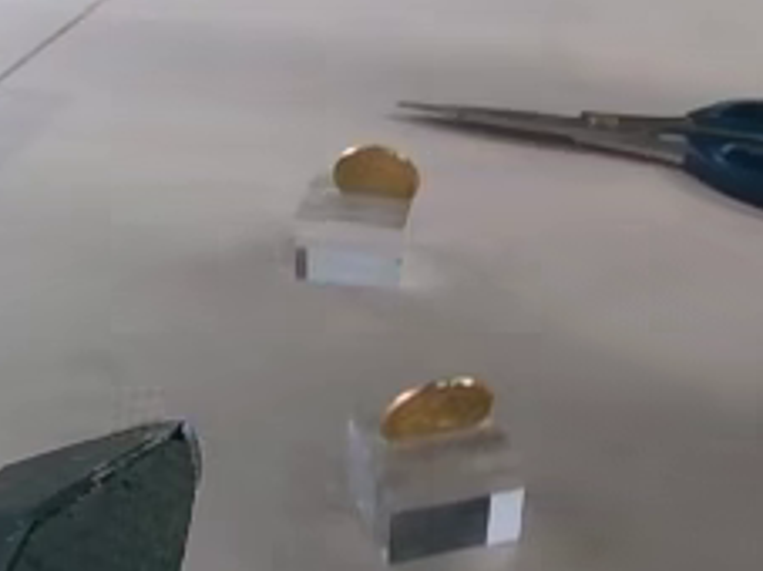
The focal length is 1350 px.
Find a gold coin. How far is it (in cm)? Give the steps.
Location: (448, 404)
Edge pixels: (382, 419), (491, 397)
Size in the image = √((491 − 382)² + (419 − 397)²) = 111 px
Actual size ≈ 2.2 cm
Distance = focal length × actual size / size in the image = 1350 × 2.2 / 111 = 26.8 cm
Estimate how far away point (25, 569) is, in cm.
7.2
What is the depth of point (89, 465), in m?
0.086
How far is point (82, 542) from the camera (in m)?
0.080
